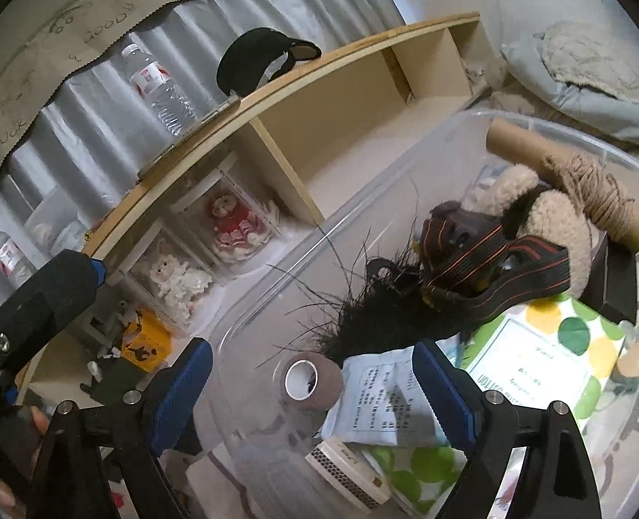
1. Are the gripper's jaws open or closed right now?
The gripper is open, with a wide gap between its jaws.
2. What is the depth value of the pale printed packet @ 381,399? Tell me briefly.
Depth: 14.2 cm.
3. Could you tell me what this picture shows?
A gripper with black and blue jaws is held over a clear plastic bin of mixed items, including a printed packet and a roll of tape, beside a wooden shelf with a black cap and a water bottle on top.
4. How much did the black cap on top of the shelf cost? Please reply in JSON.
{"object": "black cap", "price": null, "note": "The price can't be told from the photo."}
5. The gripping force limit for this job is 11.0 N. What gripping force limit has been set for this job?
The gripping force limit is 11.0 N.
